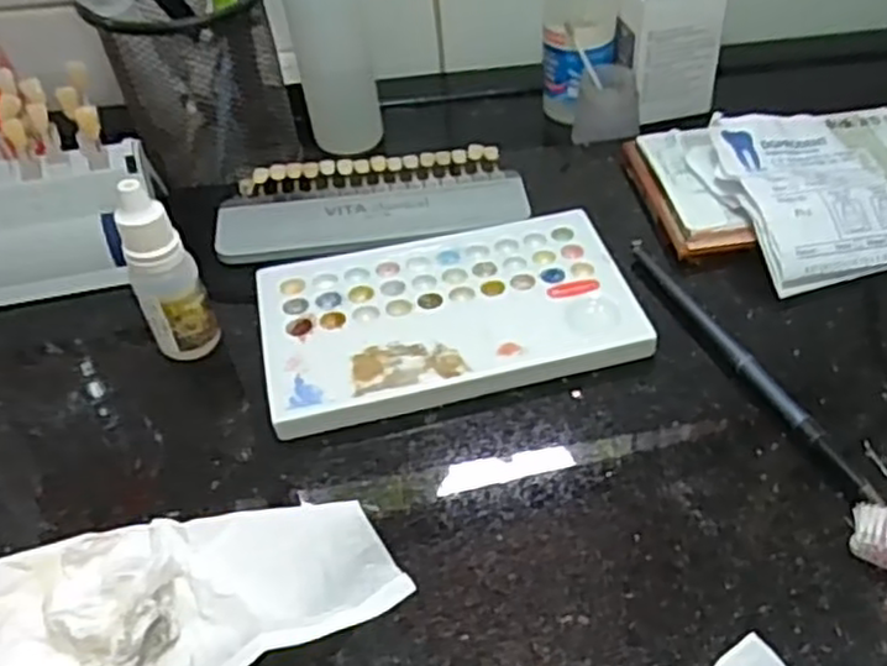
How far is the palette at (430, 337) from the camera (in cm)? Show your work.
Endpoints: (263, 365), (628, 281)
Actual size ≈ 16.0 cm
Apparent size = sqrt((628 - 263)^2 + (365 - 281)^2) = 375 px
Focal length ≈ 830 px
Distance = focal length * actual size / apparent size = 830 * 16.0 / 375 = 35.4 cm
